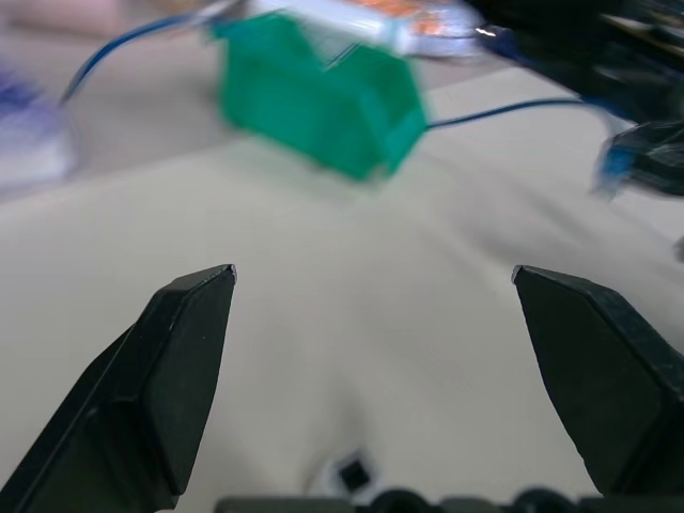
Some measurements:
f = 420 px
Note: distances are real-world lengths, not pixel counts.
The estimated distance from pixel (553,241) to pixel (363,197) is 0.157 metres.
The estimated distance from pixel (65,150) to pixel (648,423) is 0.287 metres.
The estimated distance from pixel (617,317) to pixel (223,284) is 0.078 metres.
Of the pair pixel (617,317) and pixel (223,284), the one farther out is pixel (223,284).
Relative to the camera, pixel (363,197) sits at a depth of 0.321 metres.
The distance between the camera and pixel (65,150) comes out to 0.242 metres.
